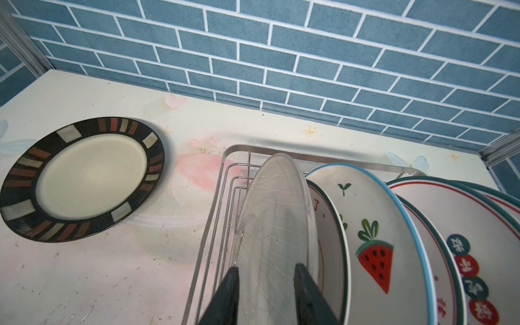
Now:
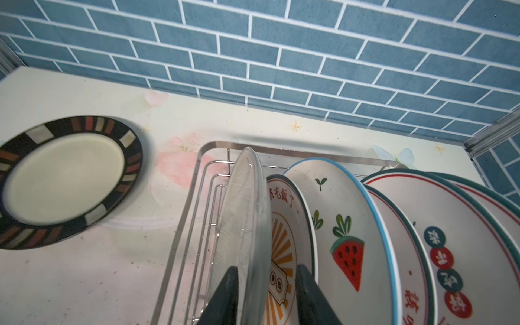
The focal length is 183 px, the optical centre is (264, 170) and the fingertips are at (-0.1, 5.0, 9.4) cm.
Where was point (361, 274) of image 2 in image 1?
[390, 277]
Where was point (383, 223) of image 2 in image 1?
[416, 229]
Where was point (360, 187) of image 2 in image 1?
[391, 193]
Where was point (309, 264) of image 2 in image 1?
[339, 266]
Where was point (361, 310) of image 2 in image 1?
[390, 313]
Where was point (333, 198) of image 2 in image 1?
[358, 203]
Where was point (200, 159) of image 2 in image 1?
[223, 162]
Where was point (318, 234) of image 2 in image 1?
[348, 238]
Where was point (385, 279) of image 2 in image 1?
[419, 284]
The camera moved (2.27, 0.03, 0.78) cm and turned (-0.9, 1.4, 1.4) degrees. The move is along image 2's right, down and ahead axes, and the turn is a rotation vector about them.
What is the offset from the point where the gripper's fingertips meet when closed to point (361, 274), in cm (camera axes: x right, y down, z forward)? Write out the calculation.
Same point in image 1: (390, 277)
Lens distortion: small
Corrected for the turn = (390, 277) rotated by (0.9, -1.4, -1.4) degrees = (385, 269)
Parallax in x = 385 − 361 = 24 px
Pixels from centre = 385 − 264 = 121 px
Depth = (focal length × move right − pixels from centre × move ahead) ÷ parallax = (183 × 2.27 − 121 × 0.78) ÷ 24 = (415.41 − 94.38) ÷ 24 = 321.03 ÷ 24 = 13.4 cm
Right of the camera ≈ 7.1 cm
Down from the camera ≈ 7.1 cm
Offset = (right, down, depth) − fingertips = (7.1, 7.1, 13.4) − (-0.1, 5.0, 9.4) = (7.2, 2.1, 4.0) cm
Between the fingers? no
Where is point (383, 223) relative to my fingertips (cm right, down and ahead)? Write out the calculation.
Same point in image 1: (416, 229)
Lens distortion: small
Corrected for the turn = (416, 229) rotated by (0.9, -1.4, -1.4) degrees = (409, 221)
Parallax in x = 409 − 383 = 26 px
Pixels from centre = 409 − 264 = 145 px
Depth = (focal length × move right − pixels from centre × move ahead) ÷ parallax = (183 × 2.27 − 145 × 0.78) ÷ 26 = (415.41 − 113.1) ÷ 26 = 302.31 ÷ 26 = 11.6 cm
Right of the camera ≈ 7.5 cm
Down from the camera ≈ 3.2 cm
Offset = (right, down, depth) − fingertips = (7.5, 3.2, 11.6) − (-0.1, 5.0, 9.4) = (7.6, -1.8, 2.2) cm
Between the fingers? no
